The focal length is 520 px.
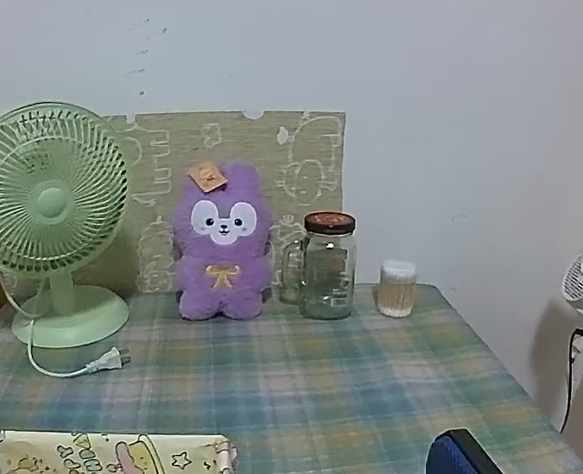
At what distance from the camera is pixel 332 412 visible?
0.53 metres

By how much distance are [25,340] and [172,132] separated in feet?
1.21

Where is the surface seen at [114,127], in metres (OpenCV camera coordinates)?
(-0.258, -0.167, 0.731)

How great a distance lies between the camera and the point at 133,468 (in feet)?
1.11

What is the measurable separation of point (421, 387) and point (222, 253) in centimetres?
32.0

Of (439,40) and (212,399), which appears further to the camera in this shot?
(439,40)

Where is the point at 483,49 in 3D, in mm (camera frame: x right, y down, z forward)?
(326, -310, 784)

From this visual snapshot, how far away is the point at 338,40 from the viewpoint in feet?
2.45

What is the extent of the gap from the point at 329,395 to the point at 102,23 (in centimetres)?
59.5

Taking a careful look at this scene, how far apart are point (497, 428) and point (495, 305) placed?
460 millimetres

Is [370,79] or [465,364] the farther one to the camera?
[370,79]

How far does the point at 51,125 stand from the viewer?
533 mm

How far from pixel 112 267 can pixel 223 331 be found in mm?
228

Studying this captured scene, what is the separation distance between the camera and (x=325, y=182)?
81.1 centimetres

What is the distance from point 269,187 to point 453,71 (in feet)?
1.17

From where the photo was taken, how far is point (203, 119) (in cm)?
75.1

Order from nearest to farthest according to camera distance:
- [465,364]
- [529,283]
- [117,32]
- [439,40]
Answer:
1. [465,364]
2. [117,32]
3. [439,40]
4. [529,283]

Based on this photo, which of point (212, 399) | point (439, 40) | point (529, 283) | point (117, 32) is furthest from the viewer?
point (529, 283)

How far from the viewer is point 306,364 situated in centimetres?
62.6

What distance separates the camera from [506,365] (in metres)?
0.98

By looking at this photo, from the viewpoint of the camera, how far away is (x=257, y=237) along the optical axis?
0.74 m

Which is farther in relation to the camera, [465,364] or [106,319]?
[106,319]

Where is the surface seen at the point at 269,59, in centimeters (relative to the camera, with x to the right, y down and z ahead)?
(-2.7, -26.3, 74.0)
